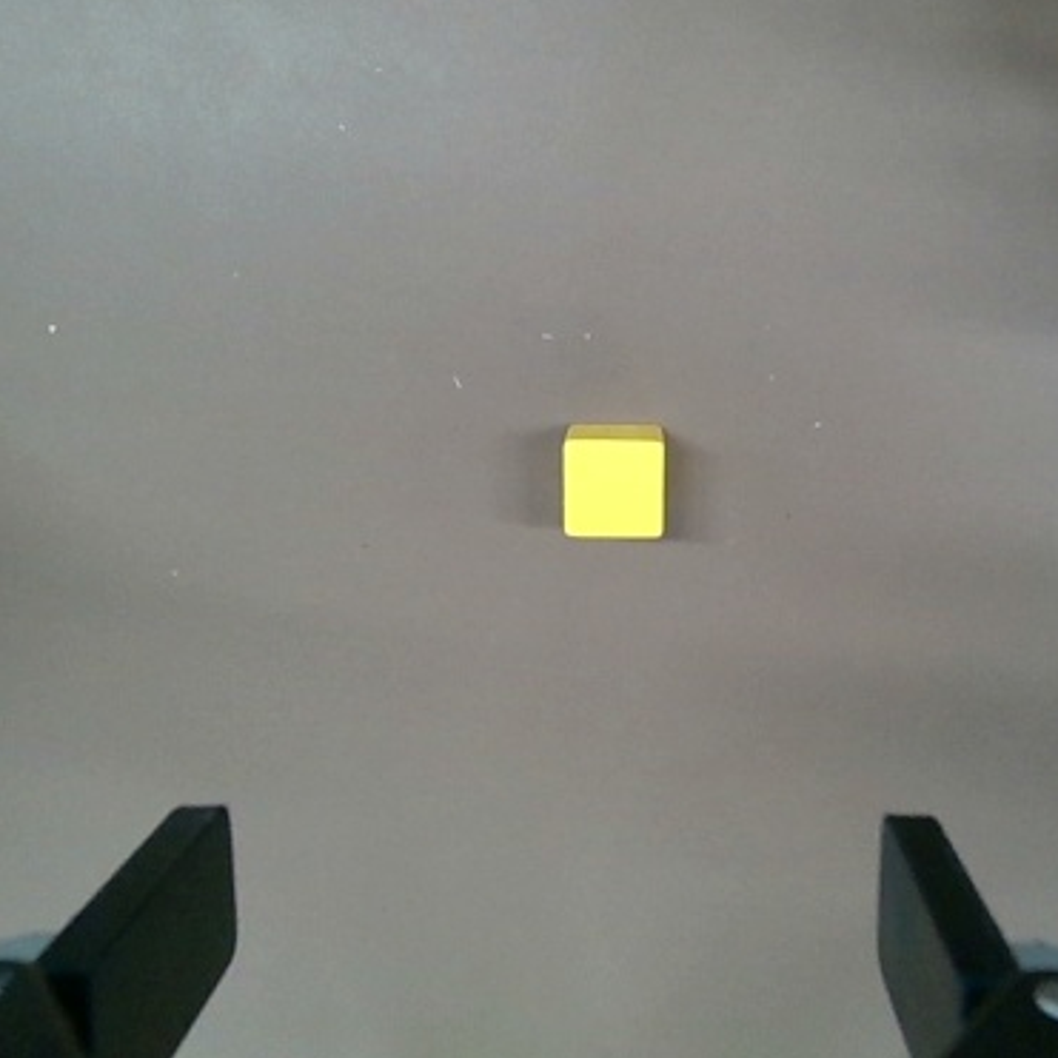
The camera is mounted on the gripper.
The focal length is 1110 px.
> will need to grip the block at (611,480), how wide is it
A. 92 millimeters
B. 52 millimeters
B. 52 millimeters
